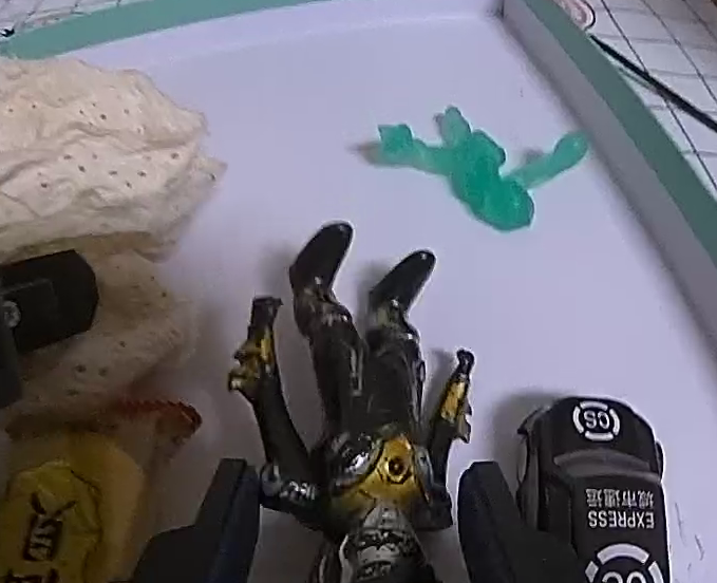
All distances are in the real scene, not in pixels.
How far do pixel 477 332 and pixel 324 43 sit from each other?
0.505ft

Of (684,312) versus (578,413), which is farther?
(684,312)

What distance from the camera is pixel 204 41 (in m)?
0.260

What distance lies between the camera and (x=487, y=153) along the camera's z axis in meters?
0.192

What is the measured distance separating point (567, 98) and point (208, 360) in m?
0.164

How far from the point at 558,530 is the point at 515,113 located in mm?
163

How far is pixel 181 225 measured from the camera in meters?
0.199

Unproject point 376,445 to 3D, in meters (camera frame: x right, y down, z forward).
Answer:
(0.003, 0.029, 0.121)

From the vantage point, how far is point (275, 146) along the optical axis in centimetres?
22.2

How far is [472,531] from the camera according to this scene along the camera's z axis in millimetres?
97

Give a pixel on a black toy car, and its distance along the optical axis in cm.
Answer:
(605, 503), 11.4 cm

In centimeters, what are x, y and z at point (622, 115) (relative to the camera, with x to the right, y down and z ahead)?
(8.9, -5.9, 20.1)

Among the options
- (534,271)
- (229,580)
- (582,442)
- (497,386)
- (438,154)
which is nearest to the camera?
(229,580)

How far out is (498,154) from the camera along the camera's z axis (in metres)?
0.192

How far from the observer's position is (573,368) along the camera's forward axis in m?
0.166

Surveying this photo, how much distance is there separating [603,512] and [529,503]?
0.065ft

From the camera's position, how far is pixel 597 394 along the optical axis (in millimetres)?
161

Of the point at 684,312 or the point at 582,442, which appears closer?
the point at 582,442
